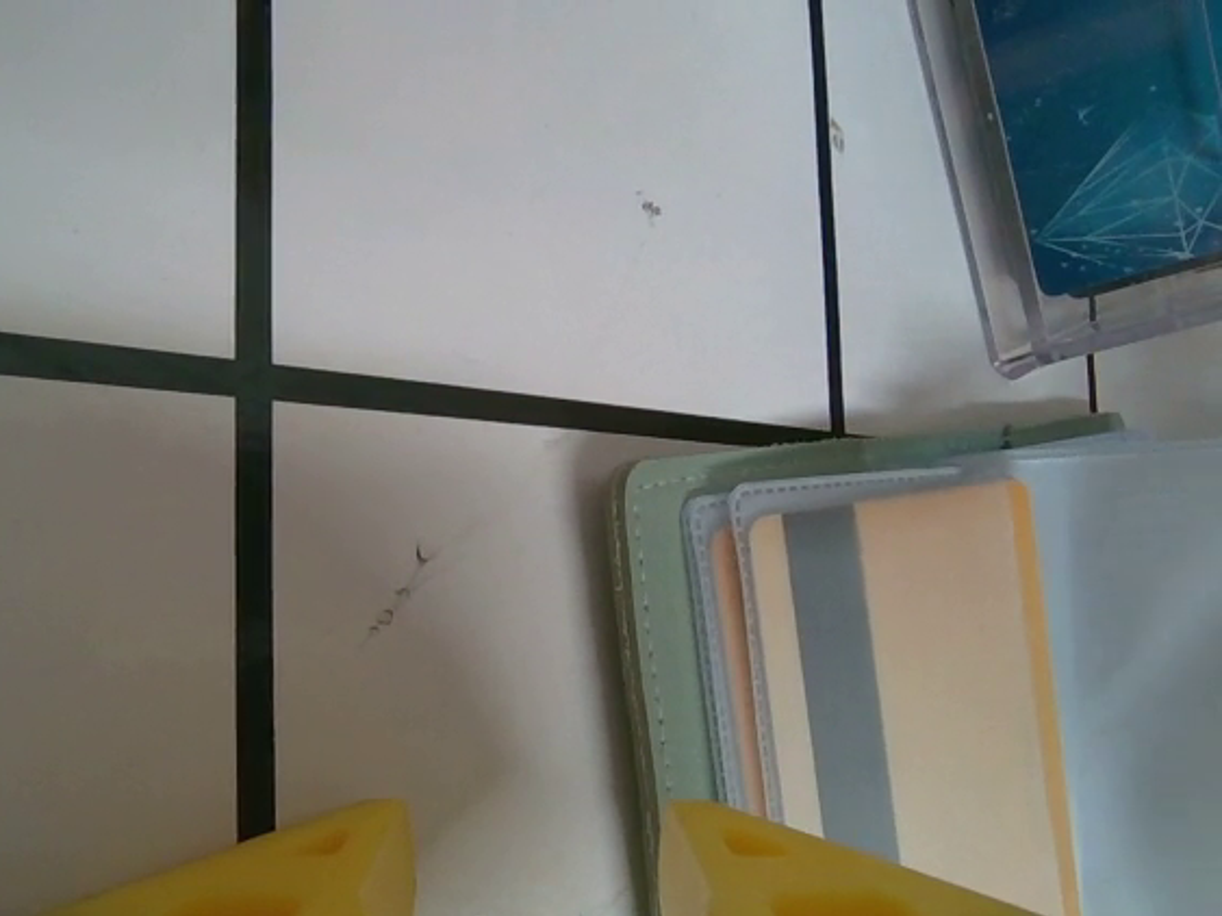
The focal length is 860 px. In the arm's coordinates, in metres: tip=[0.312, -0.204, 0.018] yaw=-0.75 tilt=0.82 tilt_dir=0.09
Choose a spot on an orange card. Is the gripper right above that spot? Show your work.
Orange card: pixel (940, 676)
Spot straight below the gripper: (481, 820)
Error right in the image ≈ 0.090 m
Error up in the image ≈ 0.014 m
Image right, in the arm's axes = (cos(yaw), sin(yaw)) = (cos(-0.75), sin(-0.75)) = (0.732, -0.682)
Image up, in the arm's axes = (-sin(yaw), cos(yaw)) = (0.682, 0.732)
Move = error right * image right + error up * image up = 0.090 * (0.732, -0.682) + 0.014 * (0.682, 0.732) = (0.075, -0.051) m
New position = tip + move = (0.312, -0.204) + (0.075, -0.051) = (0.387, -0.255) m
Distance to move = sqrt(0.075^2 + (-0.051)^2) = 0.091 m
Lined up (within 0.02 m)? 0.091 >= 0.02, so no
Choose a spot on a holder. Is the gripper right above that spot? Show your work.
Holder: pixel (652, 630)
Spot straight below the gripper: (481, 820)
Error right in the image ≈ 0.023 m
Error up in the image ≈ 0.023 m
Image right, in the arm's axes = (cos(yaw), sin(yaw)) = (cos(-0.75), sin(-0.75)) = (0.732, -0.682)
Image up, in the arm's axes = (-sin(yaw), cos(yaw)) = (0.682, 0.732)
Move = error right * image right + error up * image up = 0.023 * (0.732, -0.682) + 0.023 * (0.682, 0.732) = (0.033, 0.001) m
New position = tip + move = (0.312, -0.204) + (0.033, 0.001) = (0.345, -0.203) m
Distance to move = sqrt(0.033^2 + 0.001^2) = 0.033 m
Lined up (within 0.02 m)? 0.033 >= 0.02, so no
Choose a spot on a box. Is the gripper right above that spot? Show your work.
Box: pixel (984, 242)
Spot straight below the gripper: (481, 820)
Error right in the image ≈ 0.120 m
Error up in the image ≈ 0.102 m
Image right, in the arm's axes = (cos(yaw), sin(yaw)) = (cos(-0.75), sin(-0.75)) = (0.732, -0.682)
Image up, in the arm's axes = (-sin(yaw), cos(yaw)) = (0.682, 0.732)
Move = error right * image right + error up * image up = 0.120 * (0.732, -0.682) + 0.102 * (0.682, 0.732) = (0.157, -0.007) m
New position = tip + move = (0.312, -0.204) + (0.157, -0.007) = (0.469, -0.211) m
Distance to move = sqrt(0.157^2 + (-0.007)^2) = 0.157 m
Lined up (within 0.02 m)? 0.157 >= 0.02, so no
